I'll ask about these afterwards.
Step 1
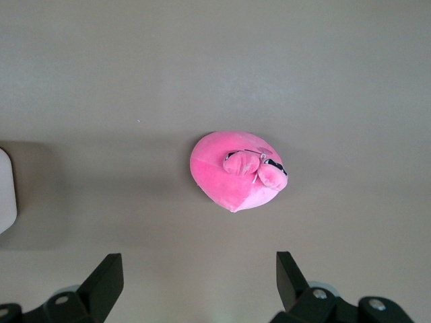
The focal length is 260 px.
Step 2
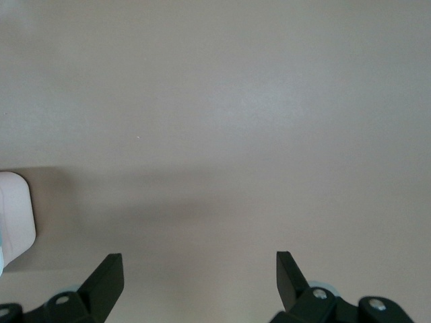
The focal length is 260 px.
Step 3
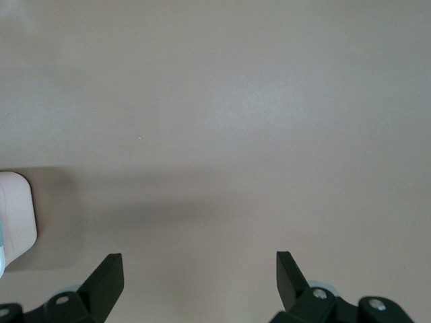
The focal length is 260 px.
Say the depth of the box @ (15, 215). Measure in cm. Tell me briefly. Looks like 55.0 cm.
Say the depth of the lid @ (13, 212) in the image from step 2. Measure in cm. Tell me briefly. Close to 54.9 cm.
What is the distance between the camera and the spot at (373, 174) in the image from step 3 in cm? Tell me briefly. About 60.2 cm.
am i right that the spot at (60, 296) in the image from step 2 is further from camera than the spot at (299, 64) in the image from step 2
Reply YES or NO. NO
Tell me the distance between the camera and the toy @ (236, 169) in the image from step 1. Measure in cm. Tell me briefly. Looks like 40.4 cm.
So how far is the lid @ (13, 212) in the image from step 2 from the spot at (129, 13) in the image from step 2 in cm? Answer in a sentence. It's about 49.8 cm.
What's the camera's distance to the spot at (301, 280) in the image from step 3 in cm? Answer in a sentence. The depth is 11.6 cm.
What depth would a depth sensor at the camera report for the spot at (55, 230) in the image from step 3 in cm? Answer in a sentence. The spot at (55, 230) in the image from step 3 sits about 63.6 cm away.
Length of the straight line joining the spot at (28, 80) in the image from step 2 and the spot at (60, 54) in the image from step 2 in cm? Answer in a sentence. My estimate is 9.8 cm.
